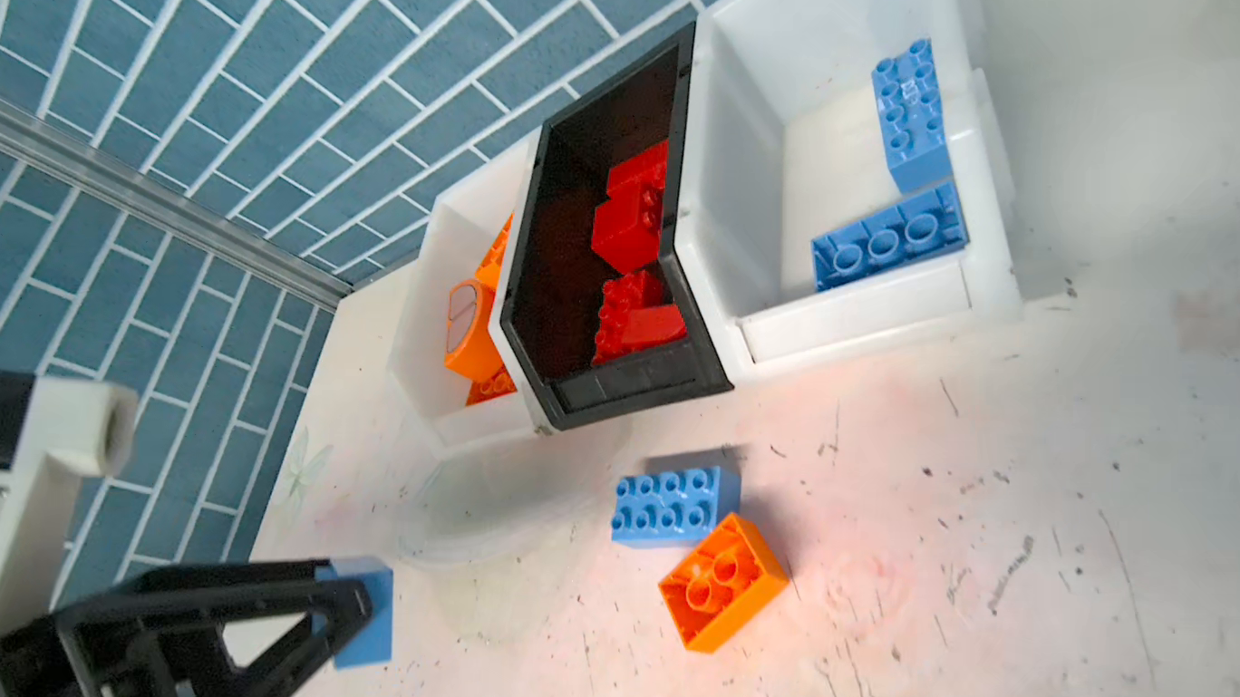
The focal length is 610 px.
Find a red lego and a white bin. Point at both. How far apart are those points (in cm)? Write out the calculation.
Red lego: pixel (629, 219), depth ≈ 37.9 cm
White bin: pixel (786, 174), depth ≈ 35.1 cm
Offset in the image plane ≈ 9.3 cm
Depth offset = 37.9 − 35.1 = 2.8 cm
Distance = √(offset in the image plane² + depth offset²) = √(9.3² + 2.8²) = 9.7 cm
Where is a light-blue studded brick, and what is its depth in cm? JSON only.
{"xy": [906, 87], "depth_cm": 29.5}
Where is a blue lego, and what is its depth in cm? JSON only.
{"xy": [671, 507], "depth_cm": 29.2}
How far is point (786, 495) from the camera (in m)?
0.283
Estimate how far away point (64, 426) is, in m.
0.181
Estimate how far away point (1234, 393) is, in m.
0.197
